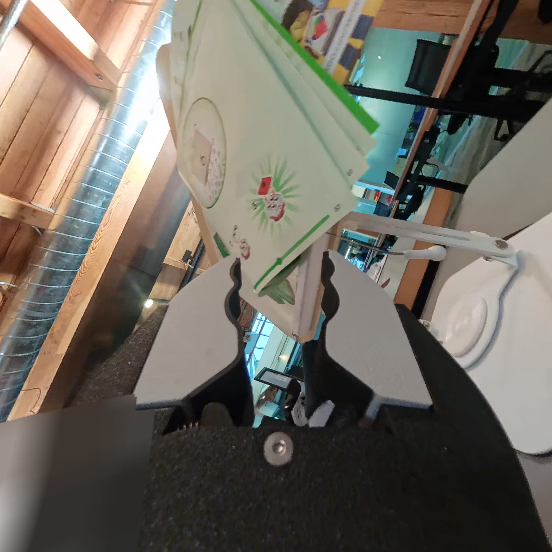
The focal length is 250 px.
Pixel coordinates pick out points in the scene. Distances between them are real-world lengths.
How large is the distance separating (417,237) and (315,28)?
0.518ft

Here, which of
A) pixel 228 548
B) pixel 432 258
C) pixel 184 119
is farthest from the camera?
pixel 184 119

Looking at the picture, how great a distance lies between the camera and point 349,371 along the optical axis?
0.222 feet

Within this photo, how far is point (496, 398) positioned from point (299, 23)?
265 mm

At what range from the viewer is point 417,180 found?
2.63m

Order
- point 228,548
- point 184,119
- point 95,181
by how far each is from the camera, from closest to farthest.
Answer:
point 228,548 → point 184,119 → point 95,181

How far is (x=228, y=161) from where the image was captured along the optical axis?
0.621 feet

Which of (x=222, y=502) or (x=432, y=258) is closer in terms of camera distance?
(x=222, y=502)

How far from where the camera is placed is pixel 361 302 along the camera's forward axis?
9.1 cm

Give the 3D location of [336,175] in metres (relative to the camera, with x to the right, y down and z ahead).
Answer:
(0.030, -0.050, 0.124)

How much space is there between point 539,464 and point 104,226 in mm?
2630

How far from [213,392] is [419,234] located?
0.21 meters

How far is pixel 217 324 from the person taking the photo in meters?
0.09

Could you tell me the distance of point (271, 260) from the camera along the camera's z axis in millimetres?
171

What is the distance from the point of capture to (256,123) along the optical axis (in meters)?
0.16

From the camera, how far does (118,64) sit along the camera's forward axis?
2.30 m

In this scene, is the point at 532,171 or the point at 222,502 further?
the point at 532,171

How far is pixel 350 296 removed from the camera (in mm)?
94

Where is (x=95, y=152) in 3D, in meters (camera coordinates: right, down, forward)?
(-1.221, -0.844, 1.739)

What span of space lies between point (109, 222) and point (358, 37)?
2549mm

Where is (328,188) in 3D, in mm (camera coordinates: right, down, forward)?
(27, -45, 128)

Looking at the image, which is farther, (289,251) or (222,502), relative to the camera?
(289,251)

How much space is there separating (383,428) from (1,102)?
2.85 meters
